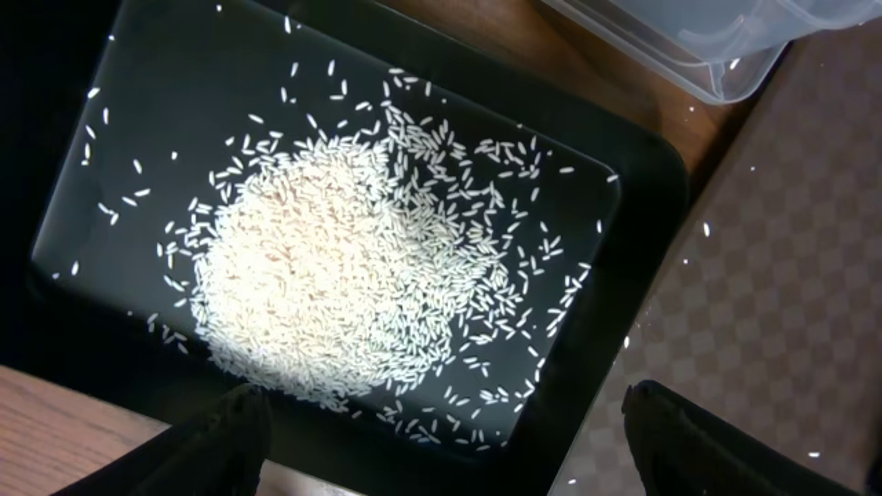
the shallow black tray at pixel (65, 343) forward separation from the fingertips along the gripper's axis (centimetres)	8.8
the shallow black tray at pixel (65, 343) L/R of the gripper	left
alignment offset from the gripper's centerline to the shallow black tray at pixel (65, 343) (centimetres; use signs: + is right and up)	(-16.9, -5.3)
